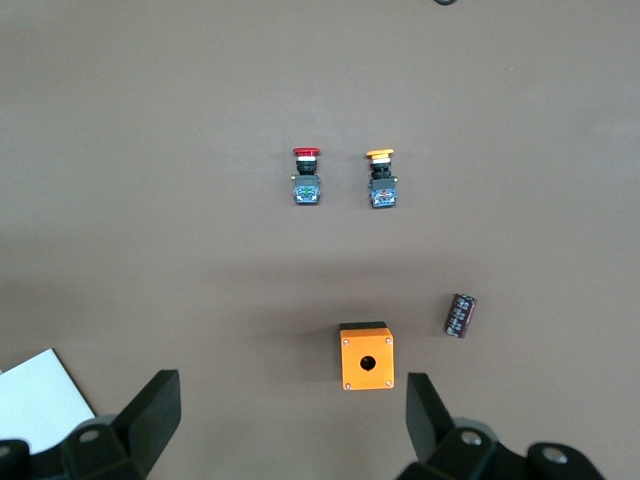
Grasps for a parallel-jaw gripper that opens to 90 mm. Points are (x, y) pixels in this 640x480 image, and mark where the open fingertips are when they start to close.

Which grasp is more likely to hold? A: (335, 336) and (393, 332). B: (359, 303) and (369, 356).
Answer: A

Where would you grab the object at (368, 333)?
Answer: [[334, 356], [395, 352]]

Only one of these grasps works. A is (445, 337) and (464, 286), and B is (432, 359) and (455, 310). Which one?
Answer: A

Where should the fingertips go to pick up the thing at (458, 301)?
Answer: [[451, 337], [466, 289]]

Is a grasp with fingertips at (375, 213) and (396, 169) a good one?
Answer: Yes

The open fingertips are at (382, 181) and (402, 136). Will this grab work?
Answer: No

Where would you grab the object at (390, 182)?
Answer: [[361, 180], [400, 177]]

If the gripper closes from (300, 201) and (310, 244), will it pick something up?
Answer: No

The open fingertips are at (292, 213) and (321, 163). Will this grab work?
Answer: Yes

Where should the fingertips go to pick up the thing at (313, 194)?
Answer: [[287, 189], [325, 189]]

